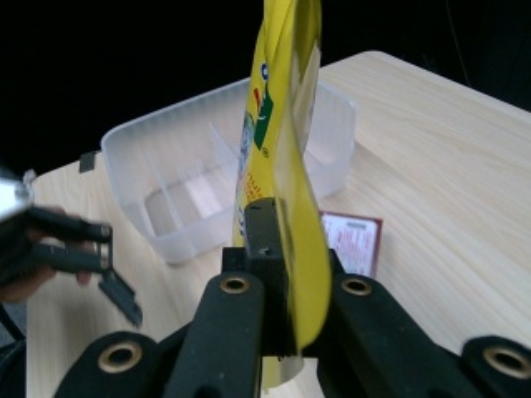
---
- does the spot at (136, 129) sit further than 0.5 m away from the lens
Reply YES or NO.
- NO
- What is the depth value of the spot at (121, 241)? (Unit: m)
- 0.385 m
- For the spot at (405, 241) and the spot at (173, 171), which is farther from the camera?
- the spot at (173, 171)
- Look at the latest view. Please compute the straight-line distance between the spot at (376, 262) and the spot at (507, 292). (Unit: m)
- 0.101 m
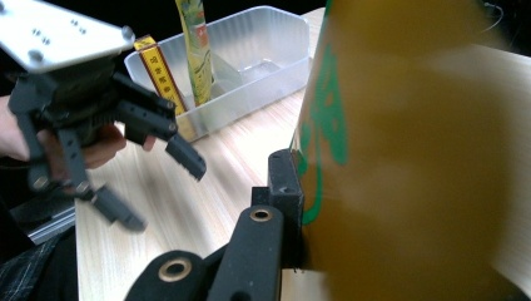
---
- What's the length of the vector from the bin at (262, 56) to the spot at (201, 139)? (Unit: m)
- 0.213 m
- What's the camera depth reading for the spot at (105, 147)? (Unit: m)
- 0.246 m
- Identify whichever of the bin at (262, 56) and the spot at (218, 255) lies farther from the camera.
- the bin at (262, 56)
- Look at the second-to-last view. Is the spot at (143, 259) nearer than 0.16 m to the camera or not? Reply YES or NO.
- NO
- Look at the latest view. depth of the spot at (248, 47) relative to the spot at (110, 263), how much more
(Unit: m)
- 0.214 m
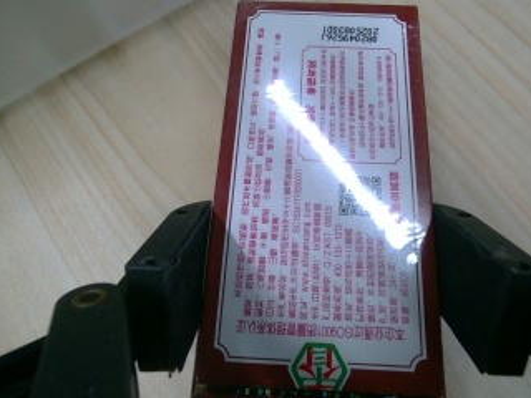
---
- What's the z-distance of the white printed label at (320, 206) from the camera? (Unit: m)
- 0.084 m
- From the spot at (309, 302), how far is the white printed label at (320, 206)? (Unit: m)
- 0.025 m
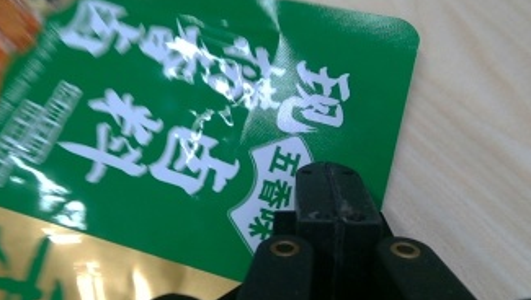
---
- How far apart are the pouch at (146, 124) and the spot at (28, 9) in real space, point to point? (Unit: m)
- 0.065 m
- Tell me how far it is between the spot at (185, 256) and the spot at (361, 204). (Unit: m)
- 0.056 m
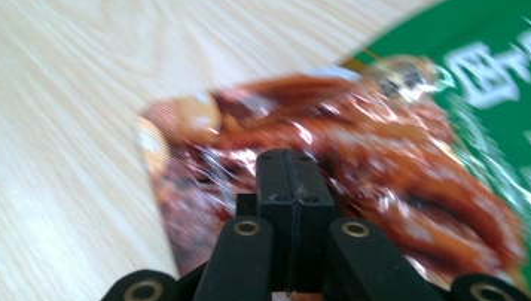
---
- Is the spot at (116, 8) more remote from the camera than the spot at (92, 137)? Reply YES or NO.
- YES
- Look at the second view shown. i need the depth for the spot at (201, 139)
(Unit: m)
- 0.369 m
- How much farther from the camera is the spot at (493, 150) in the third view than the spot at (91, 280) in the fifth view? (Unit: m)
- 0.023 m
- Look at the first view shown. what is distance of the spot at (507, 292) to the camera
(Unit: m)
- 0.295 m
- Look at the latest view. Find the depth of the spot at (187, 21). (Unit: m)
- 0.148 m
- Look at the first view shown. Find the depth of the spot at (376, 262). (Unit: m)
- 0.303 m
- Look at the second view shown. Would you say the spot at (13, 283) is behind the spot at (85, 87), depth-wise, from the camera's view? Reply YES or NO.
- YES
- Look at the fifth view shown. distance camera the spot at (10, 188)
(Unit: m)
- 0.113 m
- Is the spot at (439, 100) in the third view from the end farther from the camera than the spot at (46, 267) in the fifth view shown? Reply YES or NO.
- YES
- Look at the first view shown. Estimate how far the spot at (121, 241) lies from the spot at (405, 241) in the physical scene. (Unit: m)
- 0.289 m
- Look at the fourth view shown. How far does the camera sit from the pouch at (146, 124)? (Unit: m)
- 0.119 m
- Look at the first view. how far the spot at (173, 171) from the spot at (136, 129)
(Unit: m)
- 0.070 m
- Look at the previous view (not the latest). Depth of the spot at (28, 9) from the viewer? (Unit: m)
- 0.135 m
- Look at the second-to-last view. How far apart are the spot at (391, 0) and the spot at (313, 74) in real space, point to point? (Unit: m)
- 0.052 m
